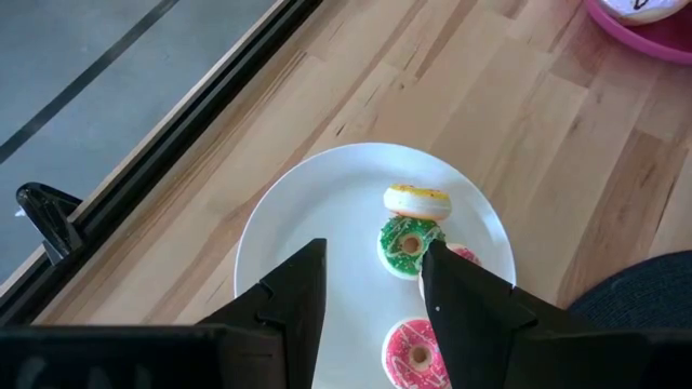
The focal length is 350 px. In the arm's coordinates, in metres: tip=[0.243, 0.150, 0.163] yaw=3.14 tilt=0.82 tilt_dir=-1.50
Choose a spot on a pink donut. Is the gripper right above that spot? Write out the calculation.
Pink donut: at (416, 351)
Where the gripper would land: (382, 324)
Offset right in the picture ≈ 0.023 m
Offset up in the picture ≈ -0.020 m
Picture right, in the arm's axes = (cos(yaw), sin(yaw)) = (cos(3.14), sin(3.14)) = (-1.000, 0.002)
Picture up, in the arm's axes = (-sin(yaw), cos(yaw)) = (-0.002, -1.000)
Move = offset right × picture right + offset up × picture up = 0.023 × (-1.000, 0.002) + (-0.020) × (-0.002, -1.000) = (-0.023, 0.020) m
New position = tip + move = (0.243, 0.150) + (-0.023, 0.020) = (0.220, 0.170) m
Length of the move = √((-0.023)² + 0.020²) = 0.030 m
Lined up (within 0.02 m)? 0.030 ≥ 0.02, so no
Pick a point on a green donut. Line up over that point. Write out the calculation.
Green donut: at (408, 243)
Where the gripper would land: (382, 324)
Offset right in the picture ≈ 0.023 m
Offset up in the picture ≈ 0.056 m
Picture right, in the arm's axes = (cos(yaw), sin(yaw)) = (cos(3.14), sin(3.14)) = (-1.000, 0.002)
Picture up, in the arm's axes = (-sin(yaw), cos(yaw)) = (-0.002, -1.000)
Move = offset right × picture right + offset up × picture up = 0.023 × (-1.000, 0.002) + 0.056 × (-0.002, -1.000) = (-0.023, -0.056) m
New position = tip + move = (0.243, 0.150) + (-0.023, -0.056) = (0.220, 0.094) m
Length of the move = √((-0.023)² + (-0.056)²) = 0.061 m
Lined up before the move (within 0.02 m)? 0.061 ≥ 0.02, so no
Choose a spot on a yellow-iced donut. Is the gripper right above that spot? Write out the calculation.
Yellow-iced donut: at (416, 200)
Where the gripper would land: (382, 324)
Offset right in the picture ≈ 0.030 m
Offset up in the picture ≈ 0.082 m
Picture right, in the arm's axes = (cos(yaw), sin(yaw)) = (cos(3.14), sin(3.14)) = (-1.000, 0.002)
Picture up, in the arm's axes = (-sin(yaw), cos(yaw)) = (-0.002, -1.000)
Move = offset right × picture right + offset up × picture up = 0.030 × (-1.000, 0.002) + 0.082 × (-0.002, -1.000) = (-0.030, -0.082) m
New position = tip + move = (0.243, 0.150) + (-0.030, -0.082) = (0.213, 0.068) m
Length of the move = √((-0.030)² + (-0.082)²) = 0.087 m
Lined up (within 0.02 m)? 0.087 ≥ 0.02, so no
